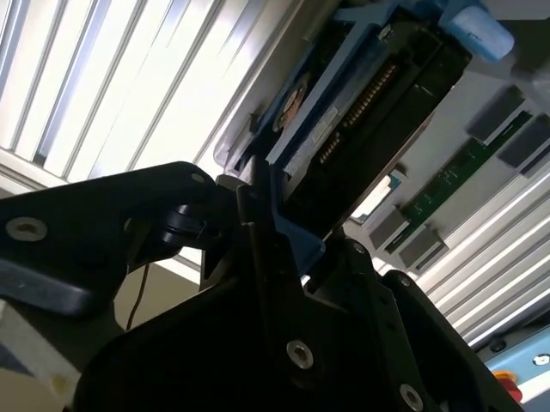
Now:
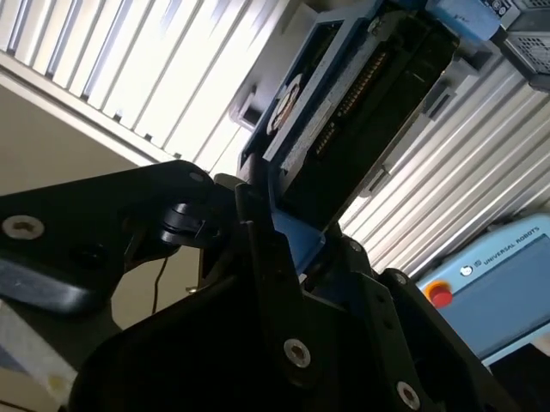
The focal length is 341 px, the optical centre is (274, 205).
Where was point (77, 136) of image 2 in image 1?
out of view
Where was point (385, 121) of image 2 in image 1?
moved
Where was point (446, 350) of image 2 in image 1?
on the gripper
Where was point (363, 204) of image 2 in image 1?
hidden
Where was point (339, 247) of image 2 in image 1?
on the gripper
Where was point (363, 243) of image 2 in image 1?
hidden
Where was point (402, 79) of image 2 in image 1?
moved
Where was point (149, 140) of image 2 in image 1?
hidden
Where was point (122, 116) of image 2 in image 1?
[45, 160]
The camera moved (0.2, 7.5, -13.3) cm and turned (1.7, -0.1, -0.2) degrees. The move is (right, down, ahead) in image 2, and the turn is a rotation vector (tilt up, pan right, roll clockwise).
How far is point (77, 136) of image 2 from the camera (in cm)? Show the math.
Same point in image 1: out of view, so can't triangulate
Estimated depth ≈ 40.3 cm
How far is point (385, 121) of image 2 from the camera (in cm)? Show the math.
Same point in image 1: it moved, so can't triangulate
Estimated depth ≈ 11.8 cm
